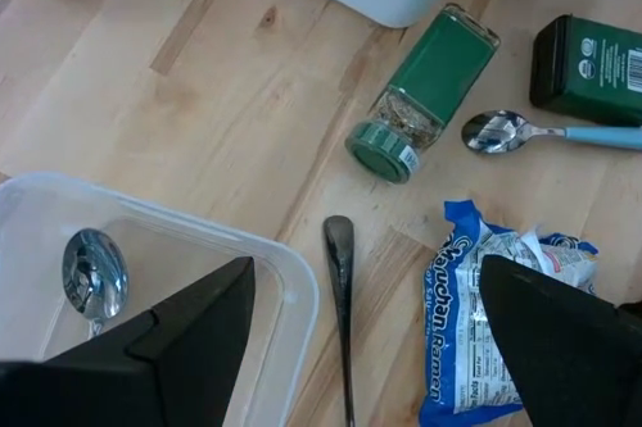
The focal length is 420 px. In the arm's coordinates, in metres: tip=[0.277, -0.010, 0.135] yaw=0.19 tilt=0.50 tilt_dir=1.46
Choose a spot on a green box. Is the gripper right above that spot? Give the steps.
Green box: at (600, 76)
Going straight down, the gripper lands at: (309, 261)
Error right in the picture ~ 0.189 m
Error up in the picture ~ 0.121 m
Picture right, in the arm's axes = (cos(yaw), sin(yaw)) = (cos(0.19), sin(0.19)) = (0.982, 0.189)
Picture up, in the arm's axes = (-sin(yaw), cos(yaw)) = (-0.189, 0.982)
Move = error right * picture right + error up * picture up = 0.189 * (0.982, 0.189) + 0.121 * (-0.189, 0.982) = (0.163, 0.155) m
New position = tip + move = (0.277, -0.010) + (0.163, 0.155) = (0.440, 0.145) m
Distance to move = sqrt(0.163**2 + 0.155**2) = 0.225 m
Lined up (within 0.02 m)? 0.225 >= 0.02, so no
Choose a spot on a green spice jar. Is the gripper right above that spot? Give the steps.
Green spice jar: at (414, 108)
Going straight down, the gripper lands at: (309, 261)
Error right in the picture ~ 0.054 m
Error up in the picture ~ 0.086 m
Picture right, in the arm's axes = (cos(yaw), sin(yaw)) = (cos(0.19), sin(0.19)) = (0.982, 0.189)
Picture up, in the arm's axes = (-sin(yaw), cos(yaw)) = (-0.189, 0.982)
Move = error right * picture right + error up * picture up = 0.054 * (0.982, 0.189) + 0.086 * (-0.189, 0.982) = (0.037, 0.095) m
New position = tip + move = (0.277, -0.010) + (0.037, 0.095) = (0.314, 0.085) m
Distance to move = sqrt(0.037**2 + 0.095**2) = 0.102 m
Lined up (within 0.02 m)? 0.102 >= 0.02, so no
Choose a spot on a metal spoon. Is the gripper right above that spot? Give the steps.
Metal spoon: at (497, 131)
Going straight down, the gripper lands at: (309, 261)
Error right in the picture ~ 0.124 m
Error up in the picture ~ 0.086 m
Picture right, in the arm's axes = (cos(yaw), sin(yaw)) = (cos(0.19), sin(0.19)) = (0.982, 0.189)
Picture up, in the arm's axes = (-sin(yaw), cos(yaw)) = (-0.189, 0.982)
Move = error right * picture right + error up * picture up = 0.124 * (0.982, 0.189) + 0.086 * (-0.189, 0.982) = (0.106, 0.108) m
New position = tip + move = (0.277, -0.010) + (0.106, 0.108) = (0.383, 0.098) m
Distance to move = sqrt(0.106**2 + 0.108**2) = 0.151 m
Lined up (within 0.02 m)? 0.151 >= 0.02, so no
